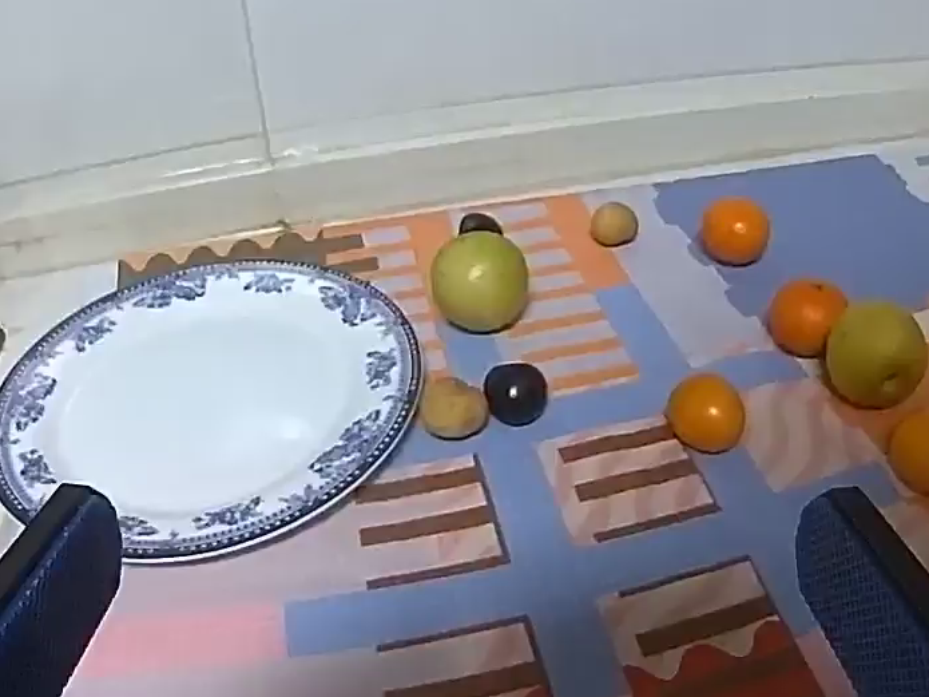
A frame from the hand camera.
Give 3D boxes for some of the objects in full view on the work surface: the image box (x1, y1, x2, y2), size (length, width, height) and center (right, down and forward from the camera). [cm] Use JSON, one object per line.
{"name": "orange fruit", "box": [666, 373, 746, 454], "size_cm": [2.8, 2.0, 2.5], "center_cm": [10.0, 3.2, 33.3]}

